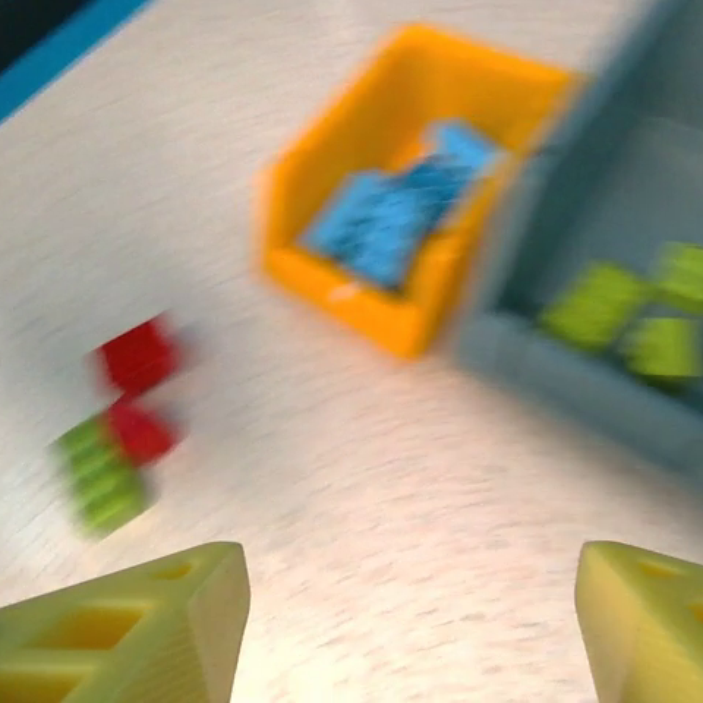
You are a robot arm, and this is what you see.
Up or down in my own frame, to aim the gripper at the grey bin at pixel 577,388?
down

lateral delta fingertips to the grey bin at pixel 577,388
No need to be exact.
right: 8 centimetres

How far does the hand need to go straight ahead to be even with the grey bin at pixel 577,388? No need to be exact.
16 centimetres

